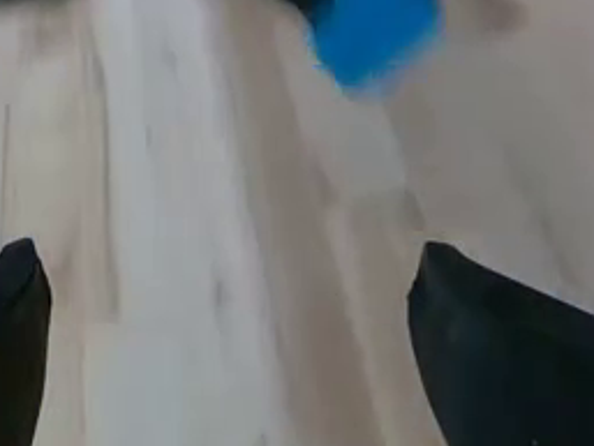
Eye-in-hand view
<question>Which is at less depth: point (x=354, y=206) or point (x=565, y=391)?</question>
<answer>point (x=565, y=391)</answer>
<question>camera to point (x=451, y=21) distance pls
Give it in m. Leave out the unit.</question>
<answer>0.428</answer>
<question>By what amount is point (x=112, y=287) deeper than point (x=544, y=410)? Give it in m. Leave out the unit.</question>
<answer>0.301</answer>
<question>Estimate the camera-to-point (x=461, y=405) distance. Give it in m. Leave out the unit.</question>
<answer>0.098</answer>
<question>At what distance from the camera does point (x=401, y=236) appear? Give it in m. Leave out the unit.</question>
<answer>0.365</answer>
